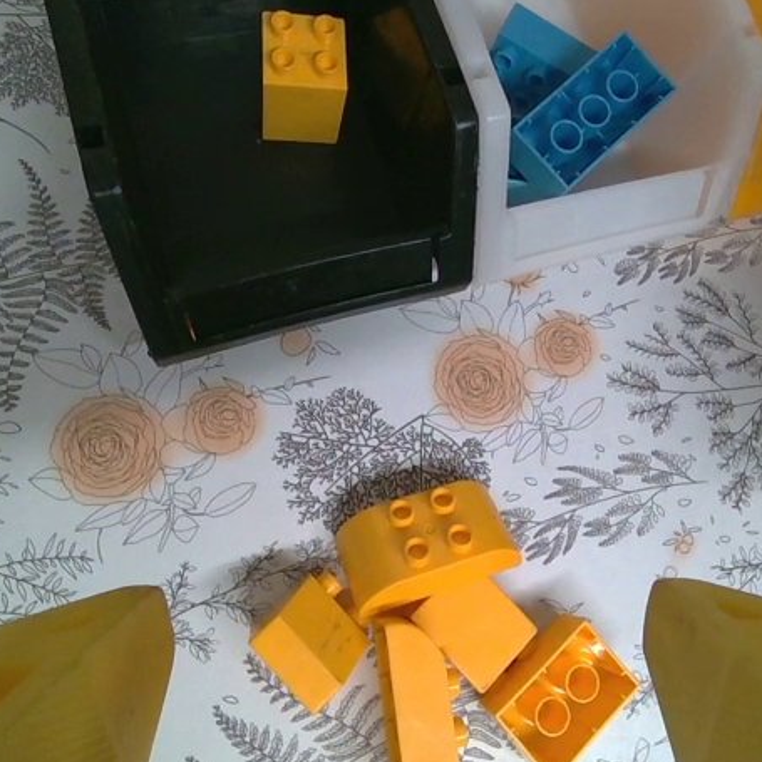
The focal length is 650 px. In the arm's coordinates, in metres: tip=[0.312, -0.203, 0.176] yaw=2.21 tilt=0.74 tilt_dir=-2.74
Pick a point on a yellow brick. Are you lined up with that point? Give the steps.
Yellow brick: pixel (307, 86)
Where the gripper would land if it went straight down: (320, 573)
Offset right in the image ~ -0.012 m
Offset up in the image ~ 0.177 m
Image right, in the arm's axes = (cos(yaw), sin(yaw)) = (cos(2.21), sin(2.21)) = (-0.597, 0.803)
Image up, in the arm's axes = (-sin(yaw), cos(yaw)) = (-0.803, -0.597)
Move = offset right * image right + offset up * image up = -0.012 * (-0.597, 0.803) + 0.177 * (-0.803, -0.597) = (-0.135, -0.115) m
Target = tip + move = (0.312, -0.203) + (-0.135, -0.115) = (0.177, -0.318) m
Length of the move = sqrt((-0.135)**2 + (-0.115)**2) = 0.177 m
Lined up (within 0.02 m)? 0.177 >= 0.02, so no
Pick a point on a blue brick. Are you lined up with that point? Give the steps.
Blue brick: pixel (618, 87)
Where the gripper would land if it went straight down: (320, 573)
Offset right in the image ~ 0.111 m
Offset up in the image ~ 0.186 m
Image right, in the arm's axes = (cos(yaw), sin(yaw)) = (cos(2.21), sin(2.21)) = (-0.597, 0.803)
Image up, in the arm's axes = (-sin(yaw), cos(yaw)) = (-0.803, -0.597)
Move = offset right * image right + offset up * image up = 0.111 * (-0.597, 0.803) + 0.186 * (-0.803, -0.597) = (-0.216, -0.022) m
Target = tip + move = (0.312, -0.203) + (-0.216, -0.022) = (0.096, -0.225) m
Length of the move = sqrt((-0.216)**2 + (-0.022)**2) = 0.217 m
Lined up (within 0.02 m)? 0.217 >= 0.02, so no
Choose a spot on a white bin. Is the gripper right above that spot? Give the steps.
White bin: pixel (670, 180)
Where the gripper would land if it went straight down: (320, 573)
Offset right in the image ~ 0.132 m
Offset up in the image ~ 0.150 m
Image right, in the arm's axes = (cos(yaw), sin(yaw)) = (cos(2.21), sin(2.21)) = (-0.597, 0.803)
Image up, in the arm's axes = (-sin(yaw), cos(yaw)) = (-0.803, -0.597)
Move = offset right * image right + offset up * image up = 0.132 * (-0.597, 0.803) + 0.150 * (-0.803, -0.597) = (-0.199, 0.016) m
Target = tip + move = (0.312, -0.203) + (-0.199, 0.016) = (0.113, -0.187) m
Length of the move = sqrt((-0.199)**2 + 0.016**2) = 0.200 m
Lined up (within 0.02 m)? 0.200 >= 0.02, so no
